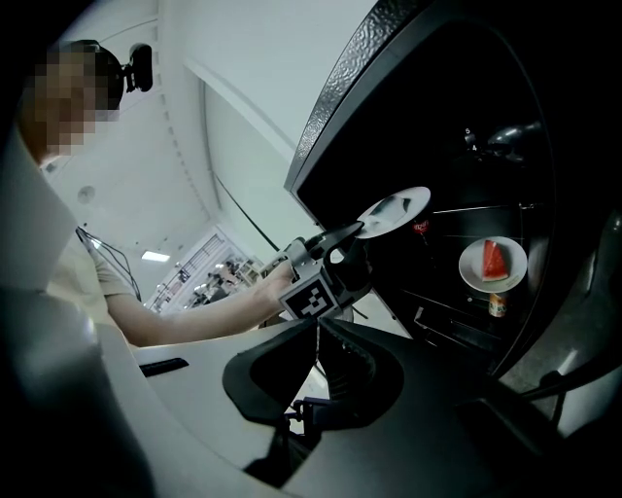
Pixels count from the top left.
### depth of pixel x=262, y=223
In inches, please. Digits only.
76

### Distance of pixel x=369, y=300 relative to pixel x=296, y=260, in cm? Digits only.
130

